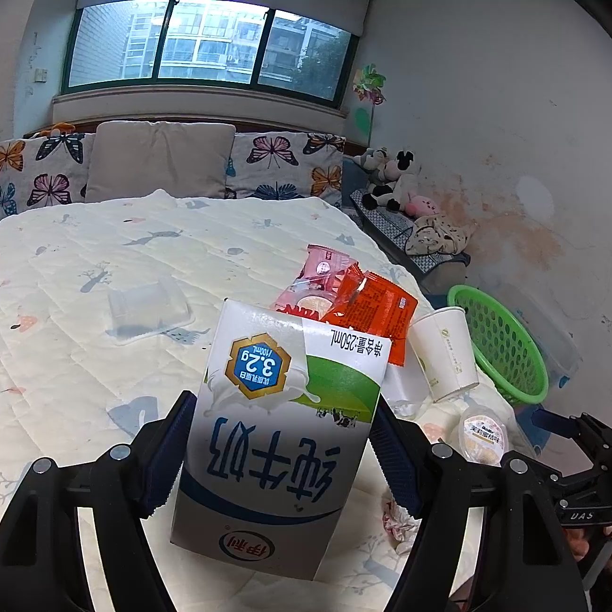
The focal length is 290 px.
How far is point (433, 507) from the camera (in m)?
0.051
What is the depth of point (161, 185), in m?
0.963
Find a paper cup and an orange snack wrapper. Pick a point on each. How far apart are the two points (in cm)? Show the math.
Paper cup: at (439, 336), depth: about 25.4 cm
Orange snack wrapper: at (372, 304), depth: about 27.2 cm
Gap across the image: about 7.5 cm
Depth gap = 27.2 - 25.4 = 1.8 cm
Straight-line distance = sqrt(gap across the image^2 + depth gap^2) = sqrt(7.5^2 + 1.8^2) = 7.7 cm
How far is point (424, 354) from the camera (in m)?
0.261
